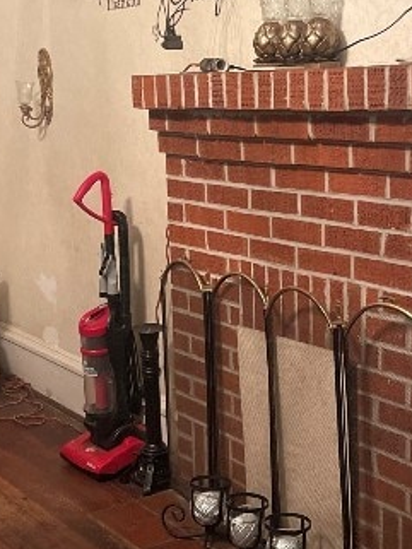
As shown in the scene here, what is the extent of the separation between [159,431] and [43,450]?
59 centimetres

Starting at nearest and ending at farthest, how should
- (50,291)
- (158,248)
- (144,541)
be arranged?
(144,541), (158,248), (50,291)

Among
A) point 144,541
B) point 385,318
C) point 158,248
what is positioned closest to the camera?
point 385,318

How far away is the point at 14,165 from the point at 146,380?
151 centimetres

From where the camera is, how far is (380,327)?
2.42m

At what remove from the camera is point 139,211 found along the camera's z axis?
138 inches

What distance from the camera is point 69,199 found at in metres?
3.95

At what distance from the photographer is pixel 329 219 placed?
2.55 meters

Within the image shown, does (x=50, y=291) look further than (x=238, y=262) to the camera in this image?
Yes

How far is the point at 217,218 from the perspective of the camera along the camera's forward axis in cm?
296

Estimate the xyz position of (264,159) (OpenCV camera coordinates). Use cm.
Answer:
(15, -30, 270)

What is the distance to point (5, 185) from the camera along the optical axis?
4454 mm

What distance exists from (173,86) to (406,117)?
2.89 feet

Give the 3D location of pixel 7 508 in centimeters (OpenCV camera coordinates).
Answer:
(-62, 74, 316)

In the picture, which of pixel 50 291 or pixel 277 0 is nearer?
pixel 277 0

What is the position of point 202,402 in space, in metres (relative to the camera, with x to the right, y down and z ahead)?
(-0.01, 0.40, 3.09)

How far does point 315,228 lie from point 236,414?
2.15 ft

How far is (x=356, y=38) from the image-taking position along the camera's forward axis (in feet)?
8.32

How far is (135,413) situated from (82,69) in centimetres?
126

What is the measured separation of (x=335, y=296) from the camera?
256 cm

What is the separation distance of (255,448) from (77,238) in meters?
1.39

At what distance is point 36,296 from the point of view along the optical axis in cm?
430
